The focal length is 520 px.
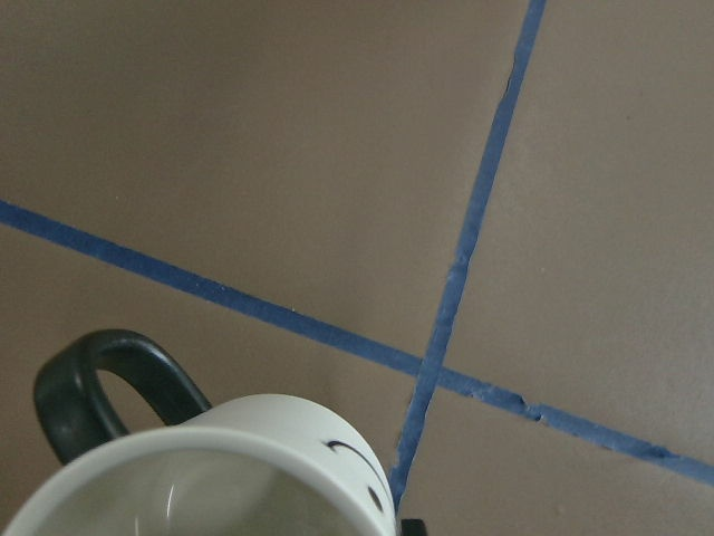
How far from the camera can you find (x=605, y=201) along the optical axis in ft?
0.92

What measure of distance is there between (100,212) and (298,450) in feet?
0.54

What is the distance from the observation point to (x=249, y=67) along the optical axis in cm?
26.8

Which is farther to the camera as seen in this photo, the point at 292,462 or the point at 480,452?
the point at 480,452

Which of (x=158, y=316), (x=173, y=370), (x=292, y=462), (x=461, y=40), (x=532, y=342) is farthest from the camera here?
(x=461, y=40)

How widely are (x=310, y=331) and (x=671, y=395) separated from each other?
0.604 feet

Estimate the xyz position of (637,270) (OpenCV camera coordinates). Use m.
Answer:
(0.147, 0.000, 0.273)

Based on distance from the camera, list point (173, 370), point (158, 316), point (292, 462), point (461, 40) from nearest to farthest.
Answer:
point (292, 462) < point (173, 370) < point (158, 316) < point (461, 40)

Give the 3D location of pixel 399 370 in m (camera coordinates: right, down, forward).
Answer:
(0.020, 0.047, 0.245)

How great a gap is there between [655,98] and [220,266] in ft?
0.86

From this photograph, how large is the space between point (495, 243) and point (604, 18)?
161mm

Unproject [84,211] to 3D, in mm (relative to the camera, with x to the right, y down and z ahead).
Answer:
(-127, -28, 241)

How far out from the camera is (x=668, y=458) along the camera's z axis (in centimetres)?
25.4

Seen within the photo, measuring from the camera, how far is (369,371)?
24.3 centimetres

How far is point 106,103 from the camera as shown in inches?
10.00

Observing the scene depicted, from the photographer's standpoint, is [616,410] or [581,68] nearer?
[616,410]

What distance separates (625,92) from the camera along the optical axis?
29.7 cm

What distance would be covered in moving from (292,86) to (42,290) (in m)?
0.15

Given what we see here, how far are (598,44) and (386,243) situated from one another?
17.9 centimetres

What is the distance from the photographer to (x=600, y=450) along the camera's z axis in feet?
0.82

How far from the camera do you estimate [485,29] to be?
29.3 centimetres

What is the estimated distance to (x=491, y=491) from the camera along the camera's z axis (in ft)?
0.78

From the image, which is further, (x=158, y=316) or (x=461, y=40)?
(x=461, y=40)
